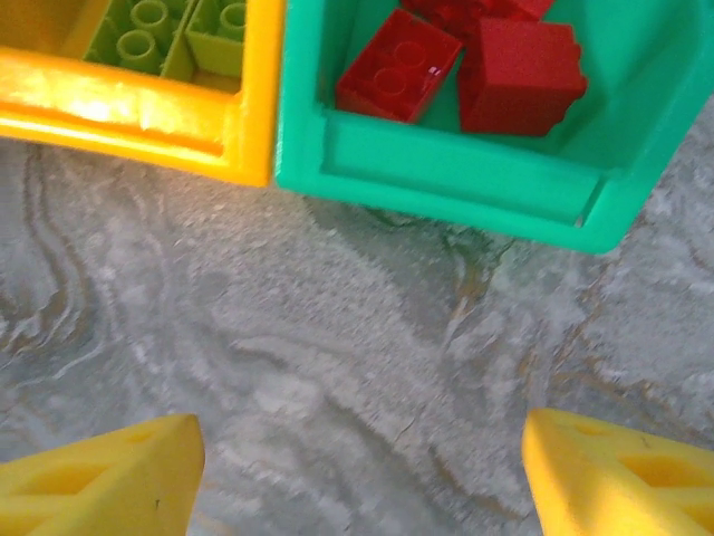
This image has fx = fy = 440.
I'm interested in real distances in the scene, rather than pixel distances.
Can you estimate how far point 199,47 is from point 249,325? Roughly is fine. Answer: approximately 4 inches
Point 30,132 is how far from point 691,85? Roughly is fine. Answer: approximately 8 inches
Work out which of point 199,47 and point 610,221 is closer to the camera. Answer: point 610,221
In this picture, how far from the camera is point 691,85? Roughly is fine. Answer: approximately 5 inches
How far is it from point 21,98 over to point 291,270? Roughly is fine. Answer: approximately 4 inches
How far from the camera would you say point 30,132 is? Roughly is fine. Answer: approximately 6 inches
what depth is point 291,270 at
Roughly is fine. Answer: approximately 7 inches
